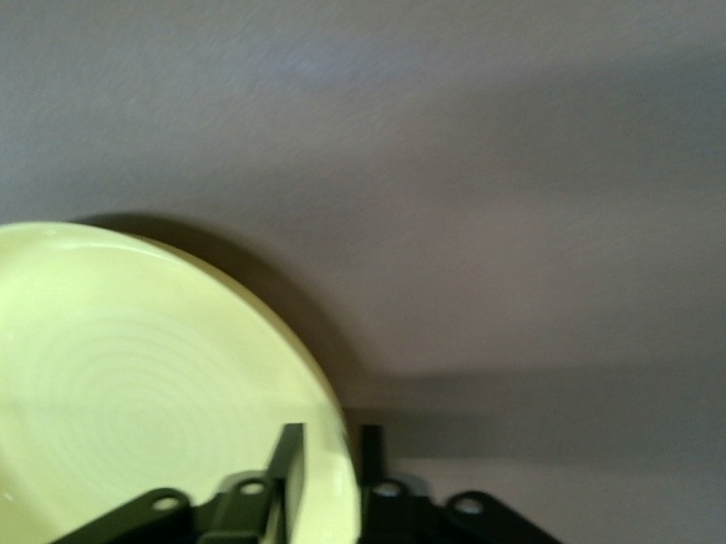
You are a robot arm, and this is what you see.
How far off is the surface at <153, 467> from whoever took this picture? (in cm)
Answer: 19.0
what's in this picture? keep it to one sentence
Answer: a black two-fingered gripper is at the edge of a shiny pale yellow plate on a plain greyish surface, with shadows falling across it.
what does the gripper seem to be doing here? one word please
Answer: grasping
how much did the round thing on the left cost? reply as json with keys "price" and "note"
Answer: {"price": null, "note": "can't tell the price from a photo"}
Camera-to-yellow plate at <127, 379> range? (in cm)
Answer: 17.7
